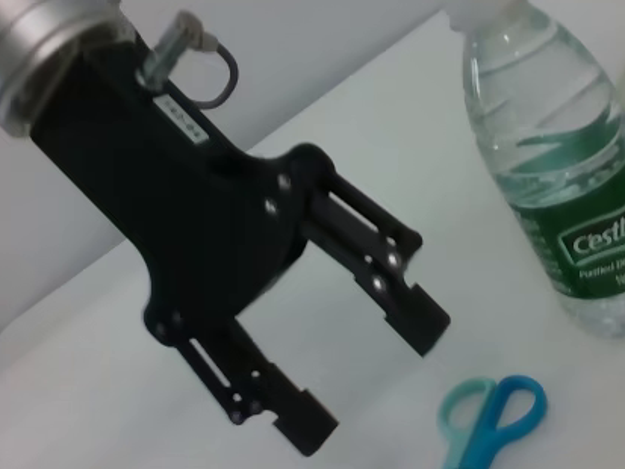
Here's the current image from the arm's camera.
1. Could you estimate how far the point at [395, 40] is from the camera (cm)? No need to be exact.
90 centimeters.
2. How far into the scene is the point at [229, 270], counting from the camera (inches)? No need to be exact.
13 inches.
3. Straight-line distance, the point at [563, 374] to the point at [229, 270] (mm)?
174 millimeters.
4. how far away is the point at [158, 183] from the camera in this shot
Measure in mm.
319 millimeters.
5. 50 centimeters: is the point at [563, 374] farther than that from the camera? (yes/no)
No.
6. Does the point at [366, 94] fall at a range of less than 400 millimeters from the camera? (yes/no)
No.
